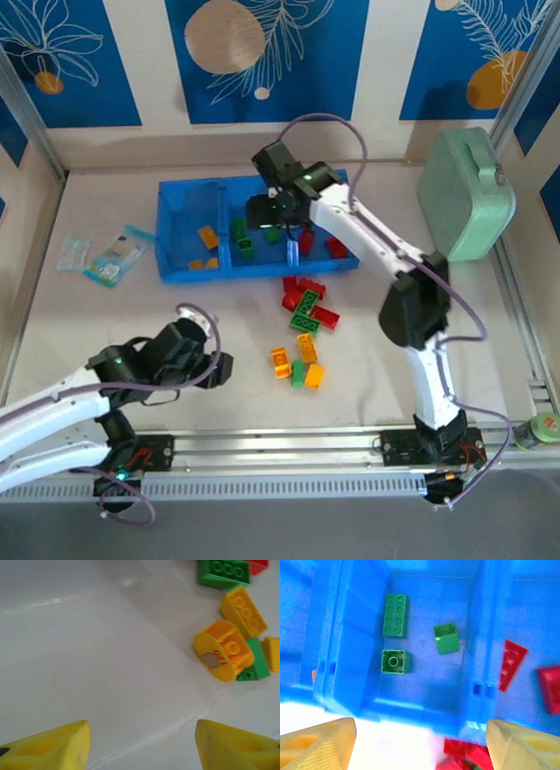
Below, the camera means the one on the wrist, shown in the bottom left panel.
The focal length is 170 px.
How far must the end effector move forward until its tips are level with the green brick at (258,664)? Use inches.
Only counting the approach direction, the green brick at (258,664) is forward of the fingertip plane by 4.1 inches.

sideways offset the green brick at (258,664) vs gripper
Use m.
Relative to the jaws, the side-to-side position of the green brick at (258,664) is 0.131 meters to the right.

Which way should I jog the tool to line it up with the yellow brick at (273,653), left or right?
Horizontally, the yellow brick at (273,653) is offset from the gripper to the right.

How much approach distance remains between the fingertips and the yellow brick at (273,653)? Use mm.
For the fingertips to be even with the yellow brick at (273,653), the arm must advance 119 millimeters.

